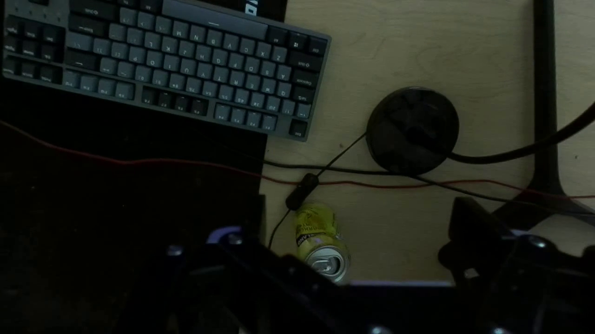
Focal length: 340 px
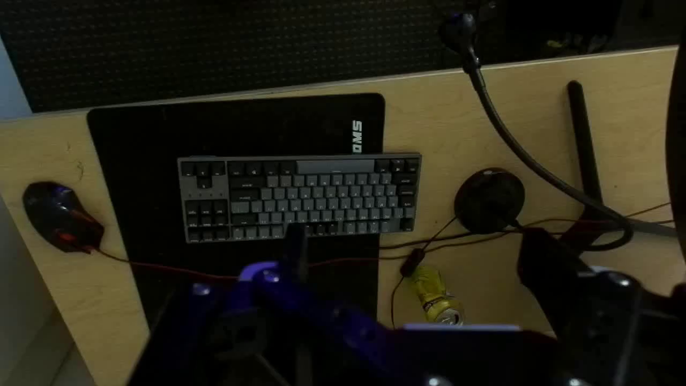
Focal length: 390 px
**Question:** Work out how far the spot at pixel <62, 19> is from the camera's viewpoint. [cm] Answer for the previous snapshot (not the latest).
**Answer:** 37.5 cm

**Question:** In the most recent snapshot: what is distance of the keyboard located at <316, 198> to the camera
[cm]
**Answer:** 59.2 cm

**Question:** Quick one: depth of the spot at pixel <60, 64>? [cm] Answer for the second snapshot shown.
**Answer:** 106.7 cm

